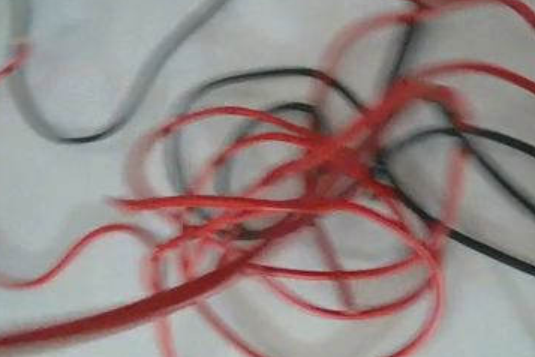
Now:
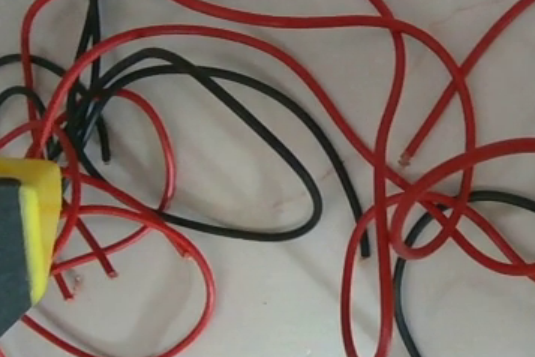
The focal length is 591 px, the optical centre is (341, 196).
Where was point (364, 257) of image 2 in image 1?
out of view
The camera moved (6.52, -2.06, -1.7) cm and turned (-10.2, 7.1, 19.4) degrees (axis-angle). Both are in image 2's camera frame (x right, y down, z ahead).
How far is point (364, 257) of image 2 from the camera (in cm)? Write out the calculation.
In image 1: out of view, so can't triangulate
Depth ≈ 20.2 cm
